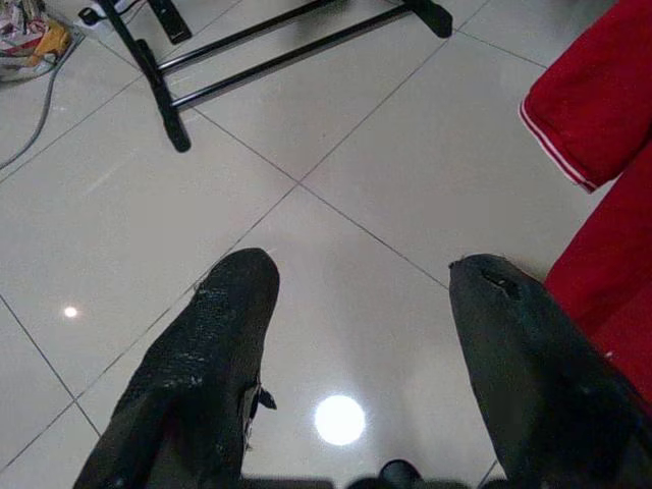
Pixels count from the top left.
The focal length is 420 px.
Query: If you measured straight from point x=338, y=402 to point x=107, y=172 with a ruler, what would you get?
Result: roughly 705 mm
Query: Identify the one closer to the camera: point x=184, y=70 or point x=364, y=137.
Result: The closer one is point x=364, y=137.
Query: If you stretched a string from point x=315, y=210 straight to point x=225, y=264, how long would it be?
Result: It's about 738 mm.
Query: camera distance: point x=130, y=295 less than point x=107, y=172? Return a boolean.
Result: true
Query: For my depth test, please say which of point x=338, y=402 and point x=315, y=210 is the farther object.
Result: Point x=315, y=210 is deeper.
